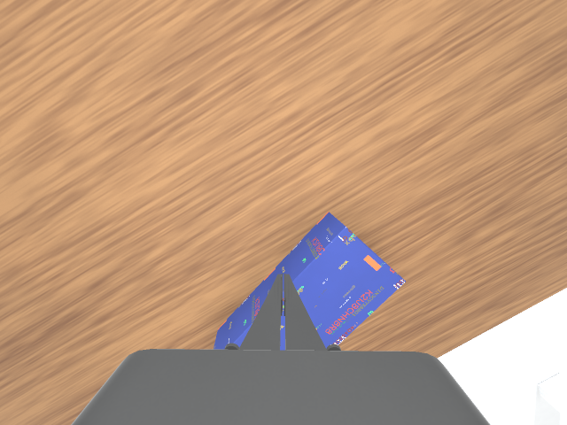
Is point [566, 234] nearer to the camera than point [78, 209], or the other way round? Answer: Looks like point [78, 209].
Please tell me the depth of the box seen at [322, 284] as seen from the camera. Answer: About 15.8 centimeters from the camera.
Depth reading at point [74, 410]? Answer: I'd estimate 21.3 centimeters.
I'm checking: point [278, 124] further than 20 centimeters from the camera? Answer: no
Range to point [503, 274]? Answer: The depth is 22.8 centimeters.
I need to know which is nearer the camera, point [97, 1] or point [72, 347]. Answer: Pretty sure it's point [97, 1].
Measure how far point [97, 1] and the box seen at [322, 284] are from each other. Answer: I'd say 23.3 centimeters.
